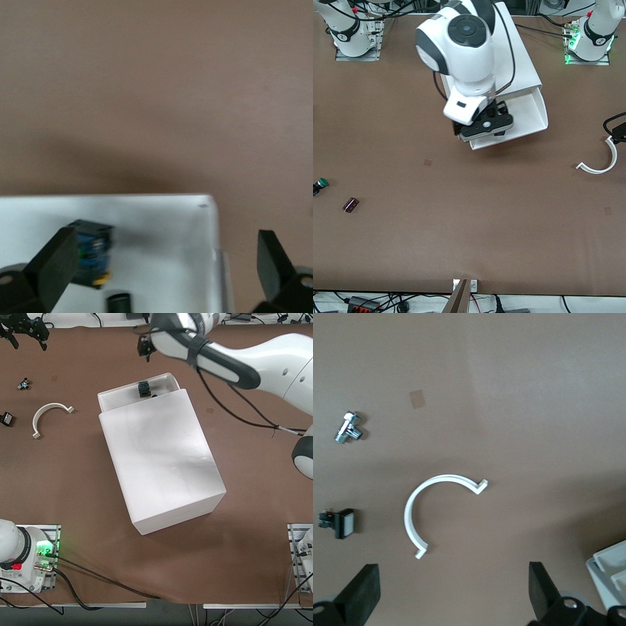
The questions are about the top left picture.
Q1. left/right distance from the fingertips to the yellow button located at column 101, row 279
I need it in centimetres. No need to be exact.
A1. 6 cm to the left

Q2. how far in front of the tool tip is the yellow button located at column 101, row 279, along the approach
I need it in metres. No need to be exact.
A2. 0.06 m

